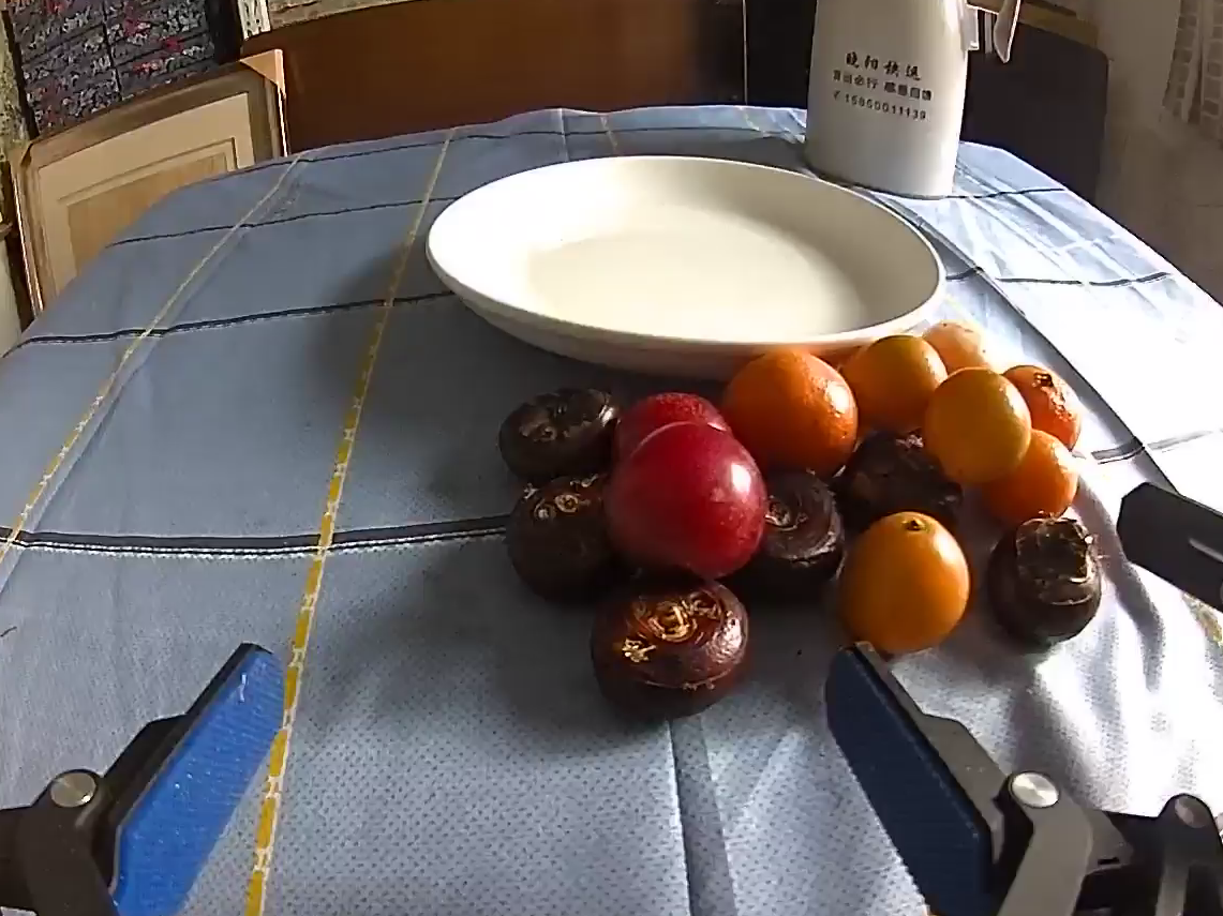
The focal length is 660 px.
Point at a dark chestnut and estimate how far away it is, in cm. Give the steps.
Location: (671, 640)
Edges: (592, 647), (747, 647)
Apparent span = 747 - 592 = 155 px
Physical span ~ 3.9 cm
Depth = focal length * physical span / apparent span = 660 * 3.9 / 155 = 16.6 cm
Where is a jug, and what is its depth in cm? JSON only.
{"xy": [897, 26], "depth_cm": 36.9}
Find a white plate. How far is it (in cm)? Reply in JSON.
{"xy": [683, 267], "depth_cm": 33.3}
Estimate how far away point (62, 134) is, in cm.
95.3
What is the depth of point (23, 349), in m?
0.34
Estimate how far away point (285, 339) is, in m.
0.32
